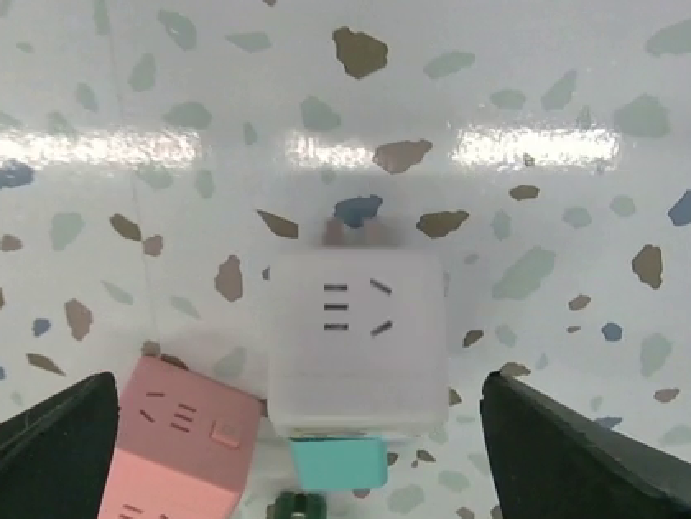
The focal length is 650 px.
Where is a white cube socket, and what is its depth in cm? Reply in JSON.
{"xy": [357, 340], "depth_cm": 21.1}
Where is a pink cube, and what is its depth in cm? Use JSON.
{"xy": [176, 465], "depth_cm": 24.5}
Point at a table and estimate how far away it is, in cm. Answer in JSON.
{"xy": [555, 56], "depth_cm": 21.3}
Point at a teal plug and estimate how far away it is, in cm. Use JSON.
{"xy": [339, 463], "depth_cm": 27.6}
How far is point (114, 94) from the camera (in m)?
0.231
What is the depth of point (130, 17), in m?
0.218
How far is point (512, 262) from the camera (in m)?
0.252
